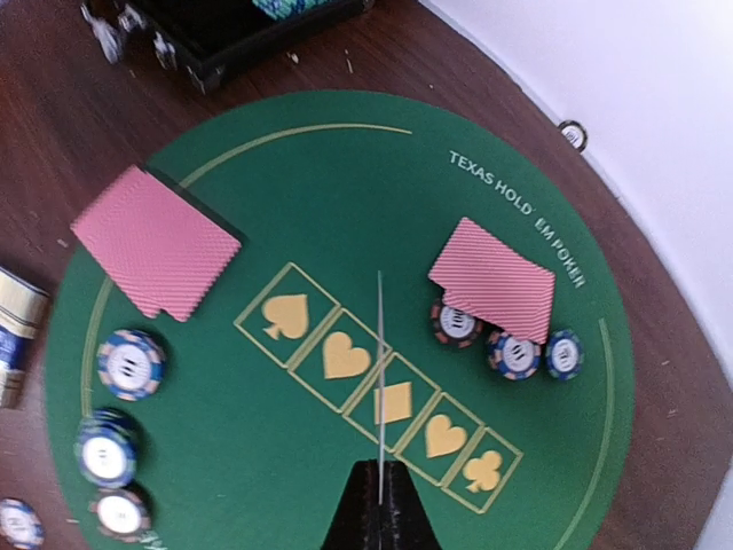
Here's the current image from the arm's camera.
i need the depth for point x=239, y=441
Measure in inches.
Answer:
8.6 inches
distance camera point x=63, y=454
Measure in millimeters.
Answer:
181 millimeters
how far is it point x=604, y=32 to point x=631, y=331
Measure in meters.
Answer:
0.294 meters
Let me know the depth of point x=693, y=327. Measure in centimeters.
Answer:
36.1 centimeters
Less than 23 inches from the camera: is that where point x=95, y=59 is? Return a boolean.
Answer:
true
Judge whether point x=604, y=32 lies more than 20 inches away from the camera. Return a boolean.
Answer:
false
